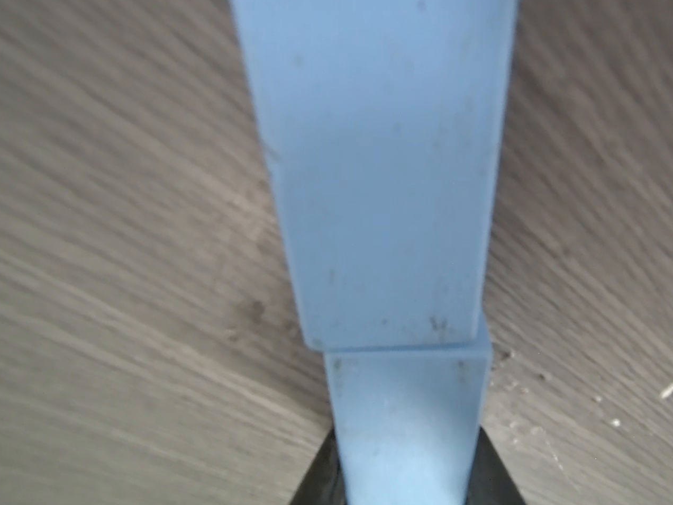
Checking: how far is point x=122, y=412 from my camera right now? Tell me briefly.
About 9.7cm from the camera.
Compute the norm of the vector from point x=658, y=371 to point x=320, y=480. Tell me briefly.
Just about 8.5cm.
Given 4cm, is point x=320, y=480 nearer the camera than that? True or false?
False.
How far is point x=179, y=416 from where the picture was taken? Tell me briefly.
9.7cm.
